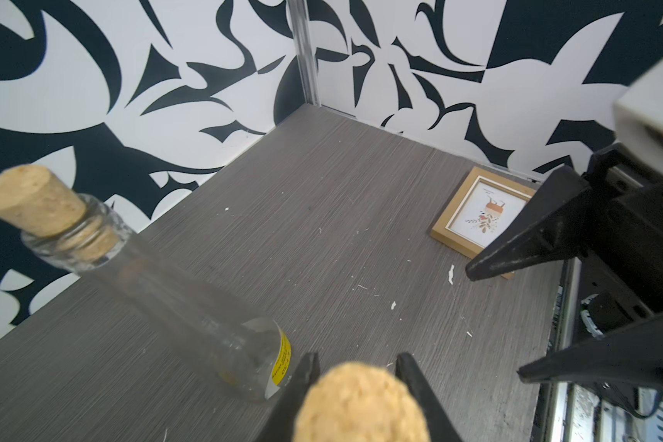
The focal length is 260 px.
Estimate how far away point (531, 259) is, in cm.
17.1
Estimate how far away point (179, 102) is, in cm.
52.1
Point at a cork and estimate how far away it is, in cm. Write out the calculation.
Position in the image: (360, 413)
Edges: (298, 412), (422, 412)
Span in the image = 422 - 298 = 124 px
Physical span ≈ 3.1 cm
Distance = focal length * physical span / span in the image = 260 * 3.1 / 124 = 6.5 cm
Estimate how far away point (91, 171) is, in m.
0.445
